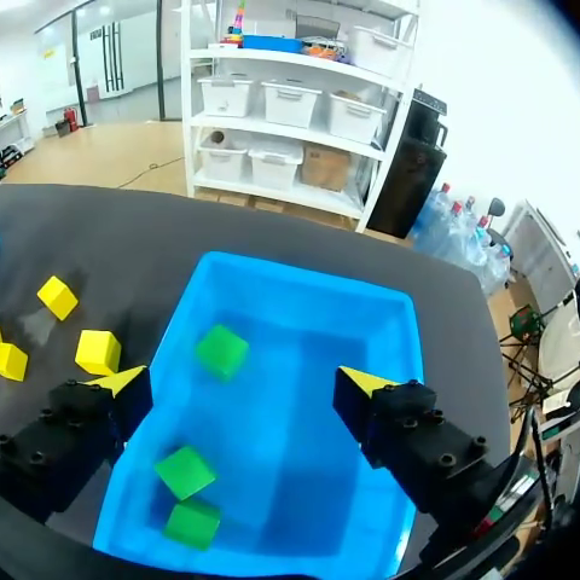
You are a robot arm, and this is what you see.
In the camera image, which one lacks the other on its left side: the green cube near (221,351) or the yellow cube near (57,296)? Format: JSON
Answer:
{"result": "the yellow cube"}
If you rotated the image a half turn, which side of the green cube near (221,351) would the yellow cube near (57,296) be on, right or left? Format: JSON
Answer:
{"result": "right"}
